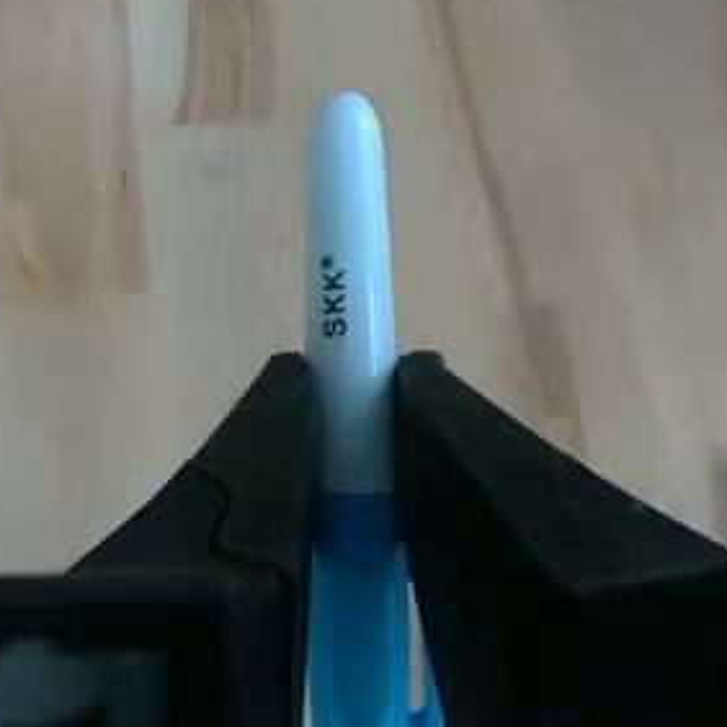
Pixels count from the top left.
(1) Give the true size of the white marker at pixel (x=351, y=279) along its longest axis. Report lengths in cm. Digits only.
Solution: 5.0
